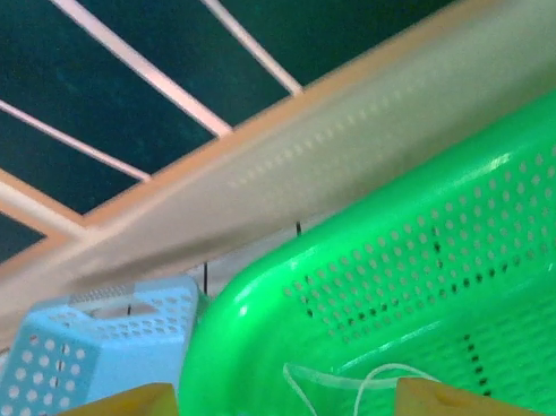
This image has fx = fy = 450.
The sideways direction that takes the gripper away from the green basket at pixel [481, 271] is left.
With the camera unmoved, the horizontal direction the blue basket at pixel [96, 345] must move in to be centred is right.
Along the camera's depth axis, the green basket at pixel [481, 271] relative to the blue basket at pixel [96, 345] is closer.
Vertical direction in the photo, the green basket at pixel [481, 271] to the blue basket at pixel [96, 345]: down.
